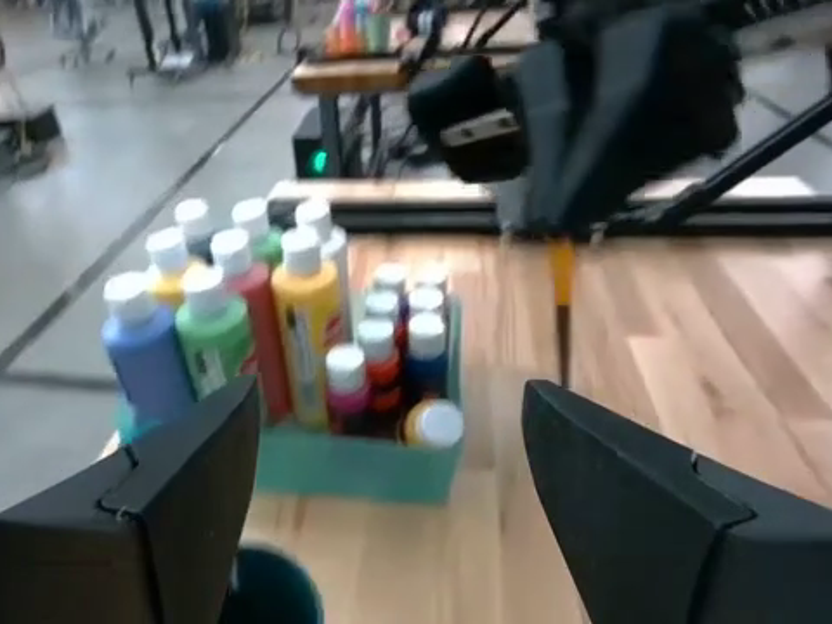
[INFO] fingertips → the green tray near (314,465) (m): 0.296
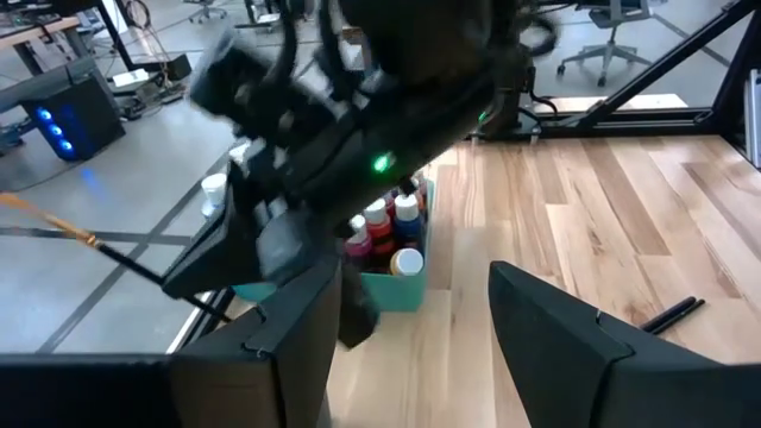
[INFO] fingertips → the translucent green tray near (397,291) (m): 0.317
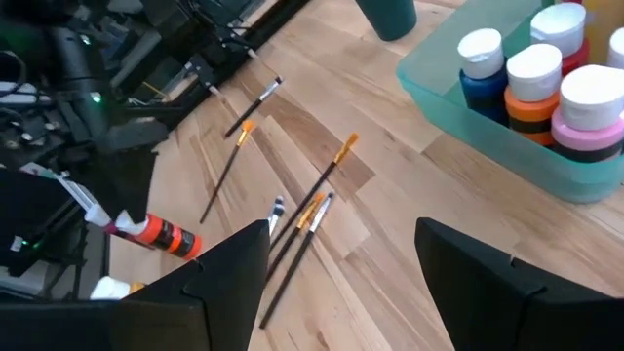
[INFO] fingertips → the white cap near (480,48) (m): 0.170
